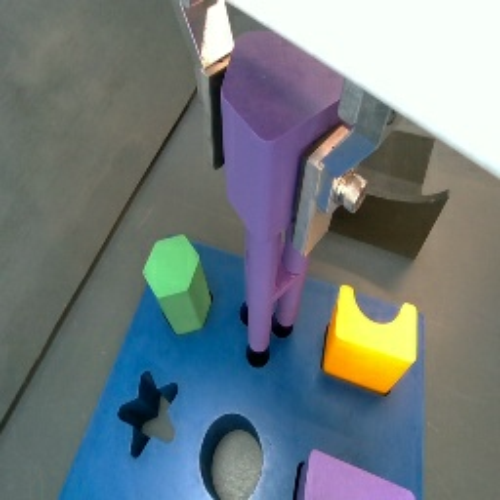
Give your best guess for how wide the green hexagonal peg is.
34 mm
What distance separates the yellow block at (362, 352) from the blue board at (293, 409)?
61 mm
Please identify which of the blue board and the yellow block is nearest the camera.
the yellow block
